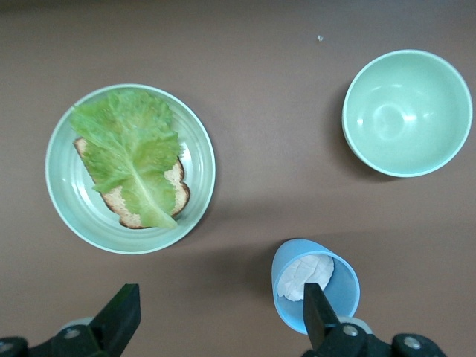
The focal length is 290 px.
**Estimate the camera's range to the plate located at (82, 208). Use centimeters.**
Its depth is about 34.7 centimeters.

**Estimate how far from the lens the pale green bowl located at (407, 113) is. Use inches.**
It's 13.5 inches away.

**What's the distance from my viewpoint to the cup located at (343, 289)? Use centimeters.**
The camera is 29.1 centimeters from the cup located at (343, 289).

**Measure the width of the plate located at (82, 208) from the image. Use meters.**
It measures about 0.198 meters.

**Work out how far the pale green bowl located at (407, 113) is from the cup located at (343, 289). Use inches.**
That's roughly 8.7 inches.

